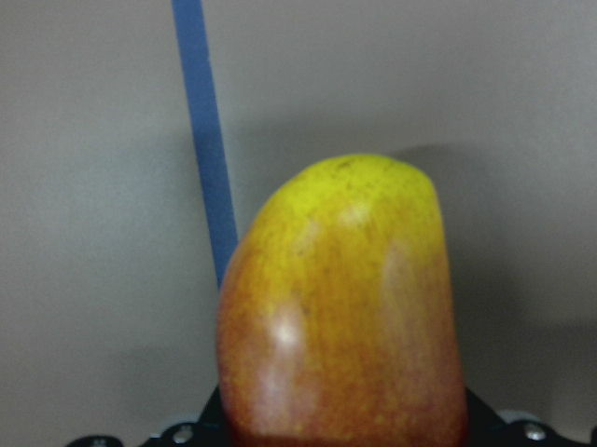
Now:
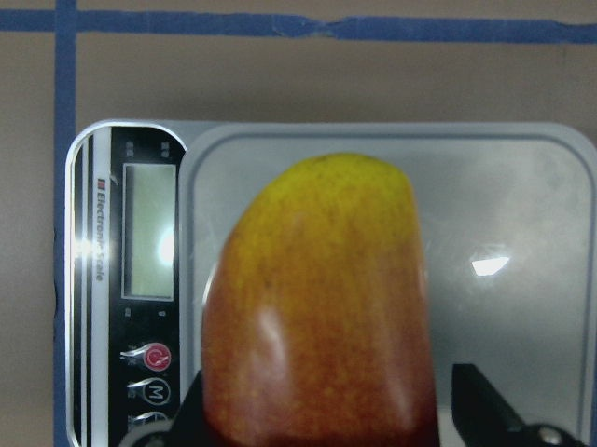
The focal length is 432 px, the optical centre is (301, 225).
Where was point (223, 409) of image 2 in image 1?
moved
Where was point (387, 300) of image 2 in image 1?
moved
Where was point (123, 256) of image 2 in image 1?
out of view
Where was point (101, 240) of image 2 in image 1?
out of view
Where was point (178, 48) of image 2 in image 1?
out of view
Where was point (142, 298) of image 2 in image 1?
out of view
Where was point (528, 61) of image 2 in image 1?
out of view
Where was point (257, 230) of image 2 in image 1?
moved
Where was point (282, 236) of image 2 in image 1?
moved
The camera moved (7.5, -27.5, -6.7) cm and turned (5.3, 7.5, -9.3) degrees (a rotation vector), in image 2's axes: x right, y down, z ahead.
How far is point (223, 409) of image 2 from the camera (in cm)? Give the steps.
Match in image 1: it moved, so can't triangulate
Depth ~ 11.8 cm
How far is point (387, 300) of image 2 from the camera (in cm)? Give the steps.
Match in image 1: it moved, so can't triangulate
Depth ~ 11.9 cm
